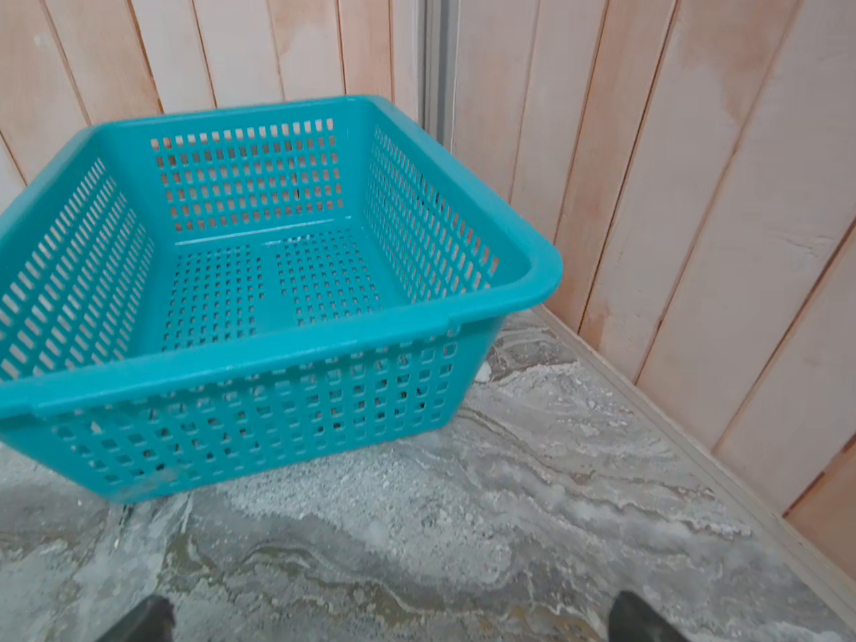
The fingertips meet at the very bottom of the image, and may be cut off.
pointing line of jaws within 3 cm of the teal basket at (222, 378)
no
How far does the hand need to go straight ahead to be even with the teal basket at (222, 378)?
6.9 cm
